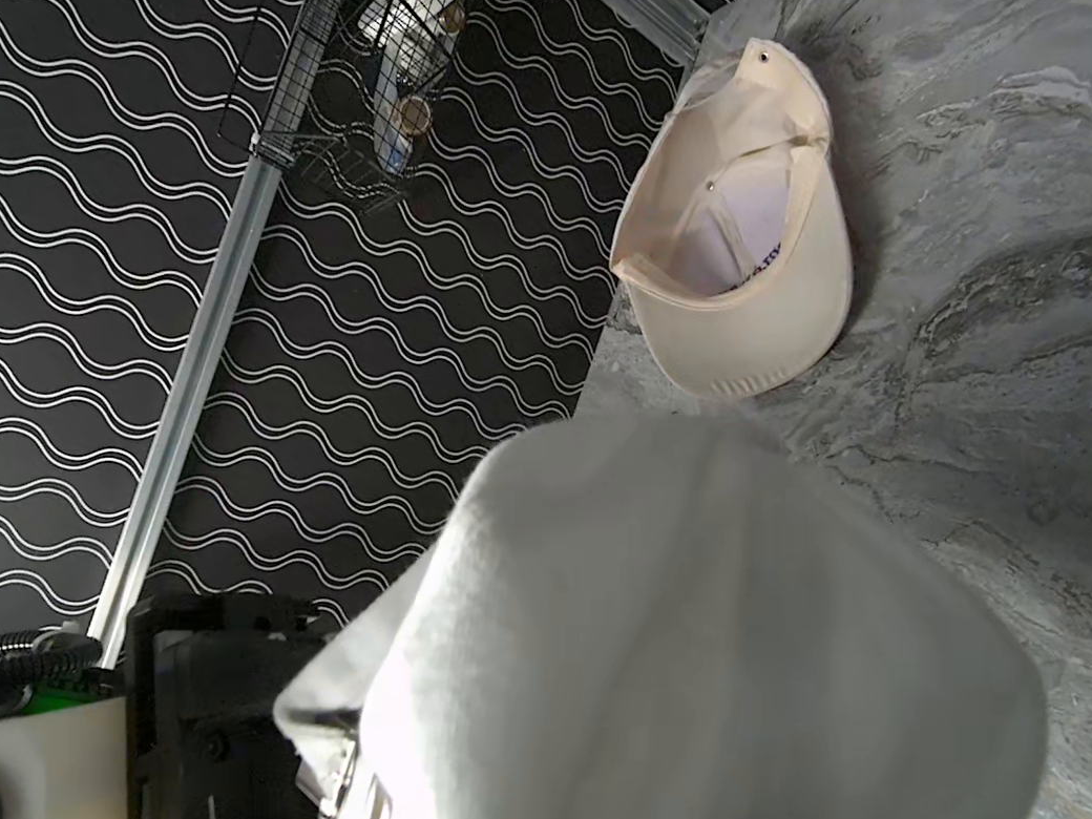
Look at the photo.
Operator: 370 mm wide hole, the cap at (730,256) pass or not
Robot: Yes.
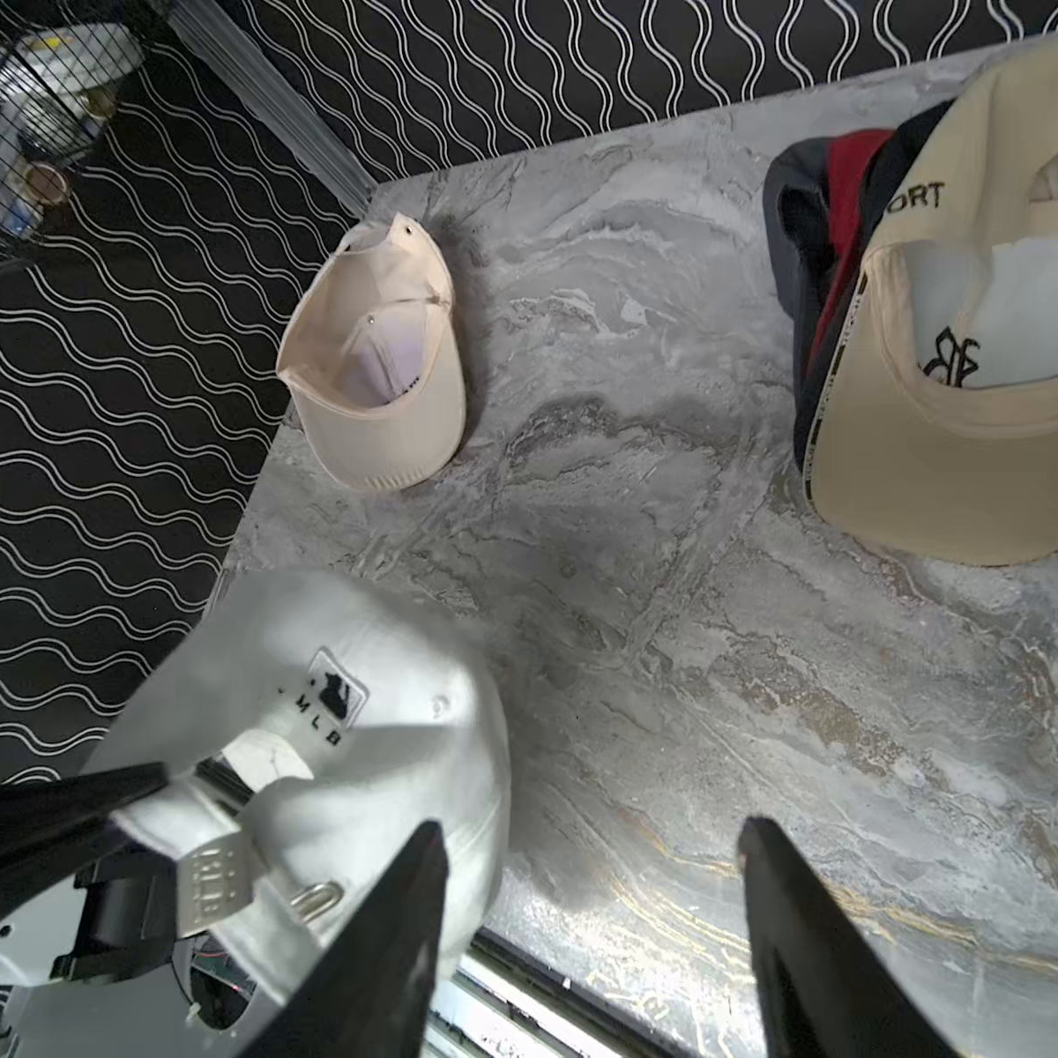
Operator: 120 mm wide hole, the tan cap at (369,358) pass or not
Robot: No.
